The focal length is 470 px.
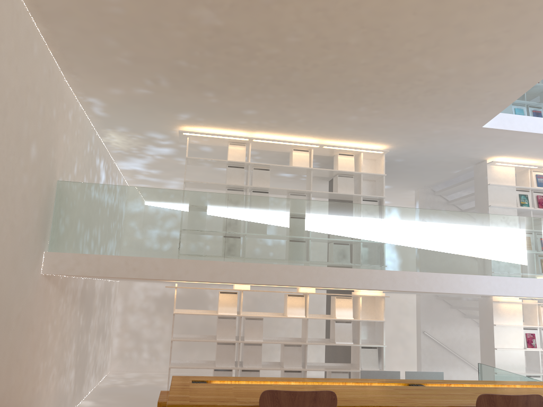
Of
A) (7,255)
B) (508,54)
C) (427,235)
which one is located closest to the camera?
(7,255)

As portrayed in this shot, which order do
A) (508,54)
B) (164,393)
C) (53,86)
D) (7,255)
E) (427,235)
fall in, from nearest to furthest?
(7,255) → (508,54) → (53,86) → (164,393) → (427,235)

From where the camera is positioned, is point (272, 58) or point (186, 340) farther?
point (186, 340)

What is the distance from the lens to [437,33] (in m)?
4.08

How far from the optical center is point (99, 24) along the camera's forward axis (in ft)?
13.3

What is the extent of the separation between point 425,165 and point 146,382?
6.29 metres

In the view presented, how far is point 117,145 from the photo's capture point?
24.1 ft

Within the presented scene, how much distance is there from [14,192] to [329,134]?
3.95 meters

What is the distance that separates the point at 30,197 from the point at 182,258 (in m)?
1.61

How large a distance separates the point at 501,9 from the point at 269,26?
1.88 meters

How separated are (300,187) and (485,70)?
5.37 m

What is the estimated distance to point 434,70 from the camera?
15.3 ft

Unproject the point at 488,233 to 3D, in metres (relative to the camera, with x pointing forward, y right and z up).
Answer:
(5.76, 2.66, -0.37)

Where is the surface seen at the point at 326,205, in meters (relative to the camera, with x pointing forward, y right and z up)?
(5.47, 0.64, -0.03)

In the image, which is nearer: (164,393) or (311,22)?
(311,22)

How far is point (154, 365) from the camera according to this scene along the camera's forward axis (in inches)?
383

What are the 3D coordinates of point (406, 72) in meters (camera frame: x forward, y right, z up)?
(4.71, 1.35, 1.31)

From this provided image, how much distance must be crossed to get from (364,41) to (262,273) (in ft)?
8.39

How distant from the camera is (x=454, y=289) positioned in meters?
5.44

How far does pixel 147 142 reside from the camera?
7.14 meters

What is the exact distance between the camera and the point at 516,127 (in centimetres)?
596

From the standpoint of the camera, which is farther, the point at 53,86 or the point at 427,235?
the point at 427,235

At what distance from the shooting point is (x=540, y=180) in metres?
7.27
